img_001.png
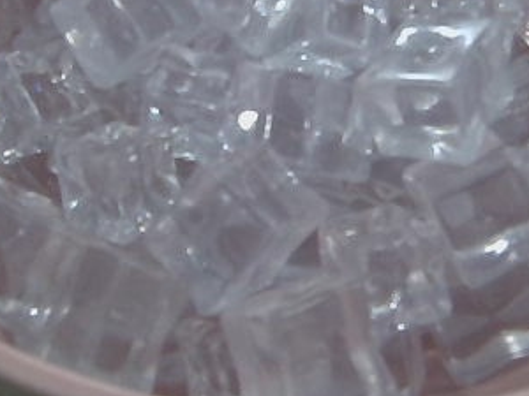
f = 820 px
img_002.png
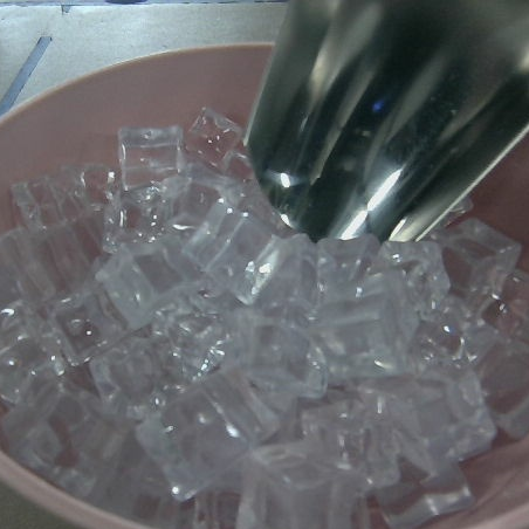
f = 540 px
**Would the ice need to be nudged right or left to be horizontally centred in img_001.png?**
right

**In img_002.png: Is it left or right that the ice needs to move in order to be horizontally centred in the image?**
right

